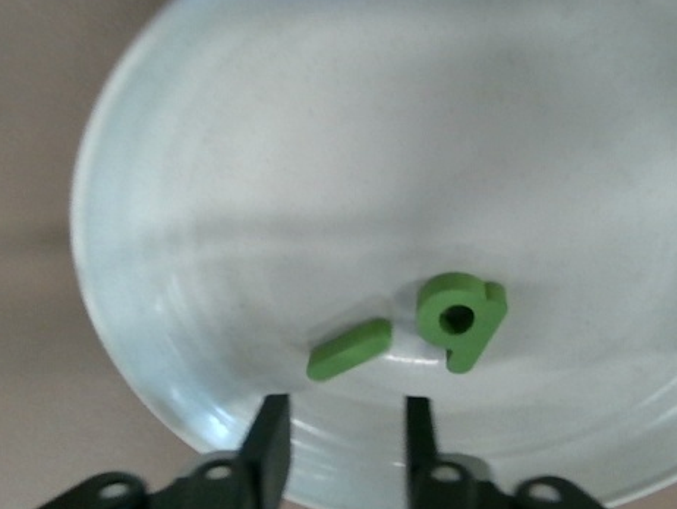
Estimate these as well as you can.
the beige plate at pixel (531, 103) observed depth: 13.3 cm
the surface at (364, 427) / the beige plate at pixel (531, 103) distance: 12.6 cm
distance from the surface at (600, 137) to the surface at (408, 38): 5.4 cm
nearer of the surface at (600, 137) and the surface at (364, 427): the surface at (600, 137)
